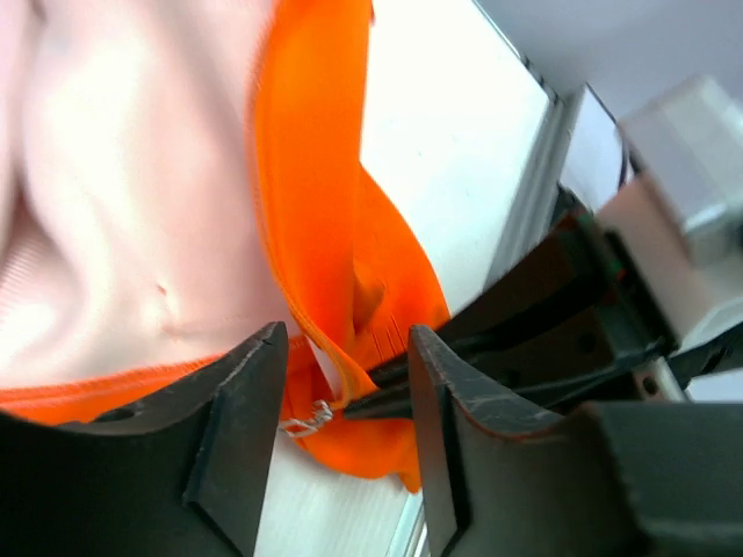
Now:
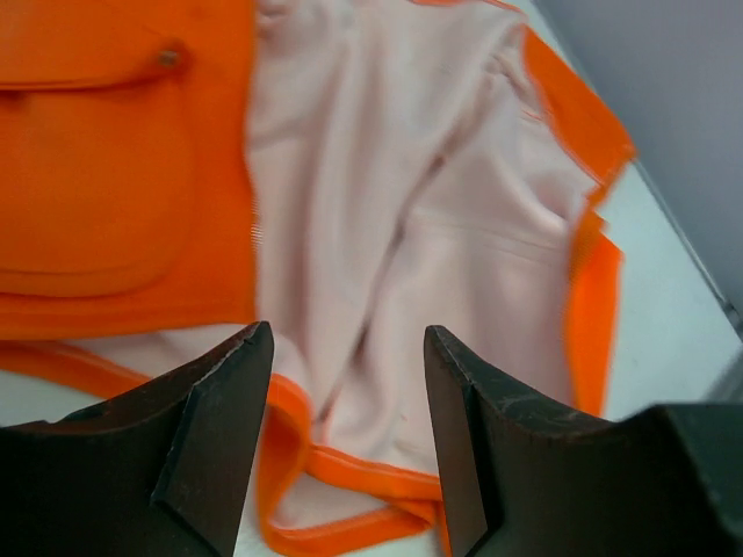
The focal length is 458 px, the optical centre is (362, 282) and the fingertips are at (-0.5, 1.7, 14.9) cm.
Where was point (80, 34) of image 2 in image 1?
out of view
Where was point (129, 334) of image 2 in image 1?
out of view
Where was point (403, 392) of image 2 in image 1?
[141, 250]
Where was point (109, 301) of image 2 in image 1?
out of view
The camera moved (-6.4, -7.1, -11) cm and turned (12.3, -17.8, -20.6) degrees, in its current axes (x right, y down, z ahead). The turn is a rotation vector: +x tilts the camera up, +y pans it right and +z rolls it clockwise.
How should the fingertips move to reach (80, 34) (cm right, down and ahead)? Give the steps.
Same point in image 1: out of view, so can't triangulate
Estimated depth ≈ 27.3 cm
Right of the camera ≈ -17.1 cm
Down from the camera ≈ -15.1 cm
From the fingertips = (right, down, depth) − fingertips = (-17.1, -15.1, 27.3) − (-0.5, 1.7, 14.9) = (-16.6, -16.8, 12.4) cm
Between the fingers? no
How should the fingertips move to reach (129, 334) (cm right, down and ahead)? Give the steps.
Same point in image 1: out of view, so can't triangulate
Estimated depth ≈ 27.6 cm
Right of the camera ≈ -14.2 cm
Down from the camera ≈ 3.2 cm
From the fingertips = (right, down, depth) − fingertips = (-14.2, 3.2, 27.6) − (-0.5, 1.7, 14.9) = (-13.7, 1.5, 12.7) cm
Between the fingers? no
